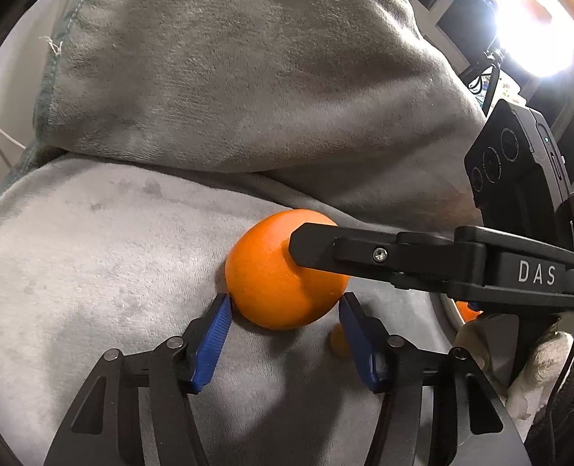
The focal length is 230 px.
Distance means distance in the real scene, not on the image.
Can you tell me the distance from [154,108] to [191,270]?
0.380ft

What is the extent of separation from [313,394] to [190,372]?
85 millimetres

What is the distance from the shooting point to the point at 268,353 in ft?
0.387

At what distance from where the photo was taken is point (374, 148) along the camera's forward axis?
0.569 ft

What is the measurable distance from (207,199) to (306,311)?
0.112 m

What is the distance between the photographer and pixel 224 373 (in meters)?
0.100

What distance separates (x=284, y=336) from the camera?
130 mm

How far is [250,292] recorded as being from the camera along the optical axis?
10.3 cm

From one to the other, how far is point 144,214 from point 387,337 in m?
0.154

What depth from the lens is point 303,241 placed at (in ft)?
0.315

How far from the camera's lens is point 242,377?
0.336 ft

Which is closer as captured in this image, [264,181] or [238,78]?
[238,78]

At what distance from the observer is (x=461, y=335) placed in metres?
0.103

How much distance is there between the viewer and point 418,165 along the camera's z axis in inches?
7.93

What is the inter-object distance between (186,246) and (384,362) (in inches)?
4.89

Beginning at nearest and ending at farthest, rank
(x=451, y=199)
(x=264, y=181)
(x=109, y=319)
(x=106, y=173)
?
(x=109, y=319) < (x=106, y=173) < (x=264, y=181) < (x=451, y=199)

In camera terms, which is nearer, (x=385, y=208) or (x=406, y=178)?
(x=406, y=178)

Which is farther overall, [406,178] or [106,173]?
[406,178]

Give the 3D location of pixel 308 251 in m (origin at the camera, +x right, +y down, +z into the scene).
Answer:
(0.009, 0.008, 0.094)

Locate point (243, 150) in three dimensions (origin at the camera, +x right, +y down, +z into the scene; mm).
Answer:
(-30, -58, 153)

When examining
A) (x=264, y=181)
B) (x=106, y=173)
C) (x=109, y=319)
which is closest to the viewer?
(x=109, y=319)

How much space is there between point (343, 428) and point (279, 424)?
1.76 inches

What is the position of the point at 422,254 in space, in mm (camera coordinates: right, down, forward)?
(41, 6, 61)
